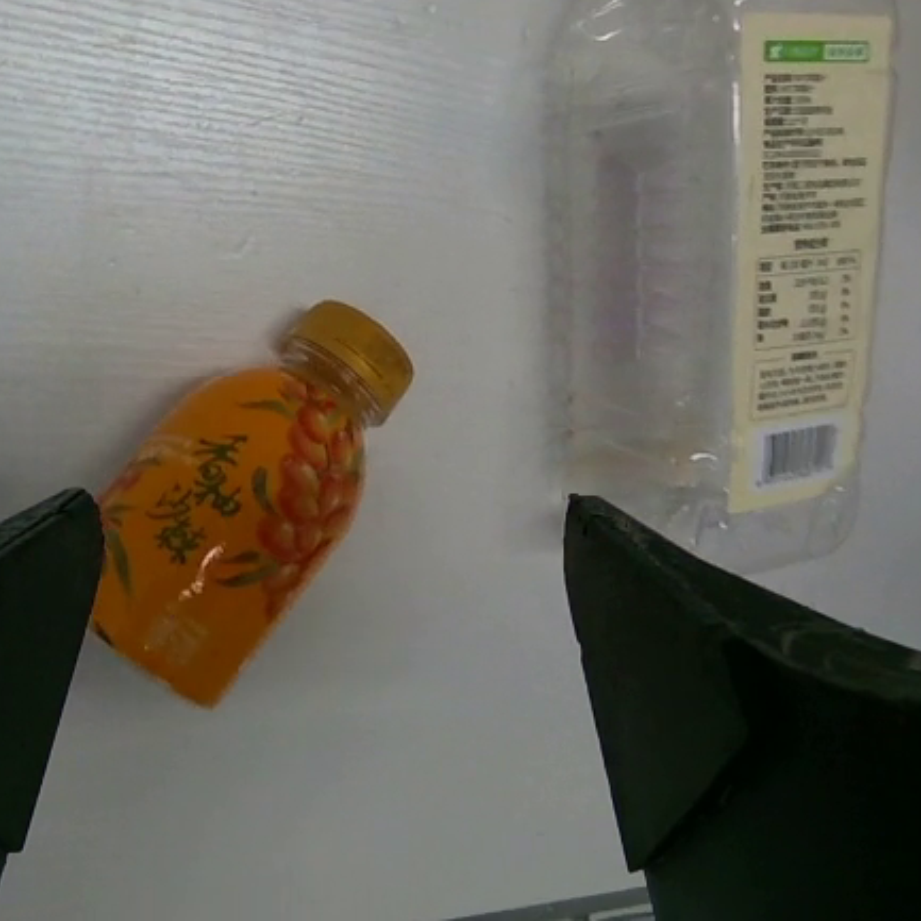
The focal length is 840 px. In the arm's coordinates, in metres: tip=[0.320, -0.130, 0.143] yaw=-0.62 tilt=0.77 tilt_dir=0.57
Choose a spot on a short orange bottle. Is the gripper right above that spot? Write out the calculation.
Short orange bottle: pixel (243, 507)
Where the gripper would land: (242, 430)
Error right in the image: about -0.002 m
Error up in the image: about -0.019 m
Image right, in the arm's axes = (cos(yaw), sin(yaw)) = (cos(-0.62), sin(-0.62)) = (0.814, -0.581)
Image up, in the arm's axes = (-sin(yaw), cos(yaw)) = (0.581, 0.814)
Move = error right * image right + error up * image up = -0.002 * (0.814, -0.581) + (-0.019) * (0.581, 0.814) = (-0.013, -0.014) m
Target = tip + move = (0.320, -0.130) + (-0.013, -0.014) = (0.307, -0.144) m
Distance to move = sqrt((-0.013)^2 + (-0.014)^2) = 0.019 m
Lined up (within 0.02 m)? 0.019 < 0.02, so yes
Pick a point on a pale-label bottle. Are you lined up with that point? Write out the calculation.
Pale-label bottle: pixel (726, 243)
Where the gripper would land: (242, 430)
Error right in the image: about 0.129 m
Error up in the image: about 0.049 m
Image right, in the arm's axes = (cos(yaw), sin(yaw)) = (cos(-0.62), sin(-0.62)) = (0.814, -0.581)
Image up, in the arm's axes = (-sin(yaw), cos(yaw)) = (0.581, 0.814)
Move = error right * image right + error up * image up = 0.129 * (0.814, -0.581) + 0.049 * (0.581, 0.814) = (0.133, -0.035) m
Target = tip + move = (0.320, -0.130) + (0.133, -0.035) = (0.453, -0.165) m
Distance to move = sqrt(0.133^2 + (-0.035)^2) = 0.138 m
Lined up (within 0.02 m)? 0.138 >= 0.02, so no
